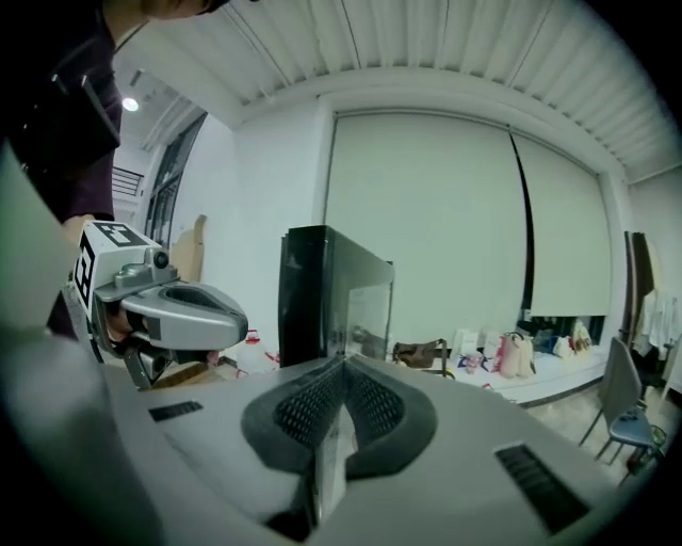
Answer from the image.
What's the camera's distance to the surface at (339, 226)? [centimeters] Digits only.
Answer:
123.5
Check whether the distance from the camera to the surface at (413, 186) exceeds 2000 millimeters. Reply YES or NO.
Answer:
NO
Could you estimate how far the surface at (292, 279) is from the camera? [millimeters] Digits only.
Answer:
110
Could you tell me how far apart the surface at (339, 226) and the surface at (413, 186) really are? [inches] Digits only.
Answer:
26.6
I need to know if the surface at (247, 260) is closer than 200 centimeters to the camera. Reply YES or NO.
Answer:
YES
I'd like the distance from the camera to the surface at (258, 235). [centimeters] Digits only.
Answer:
122.1
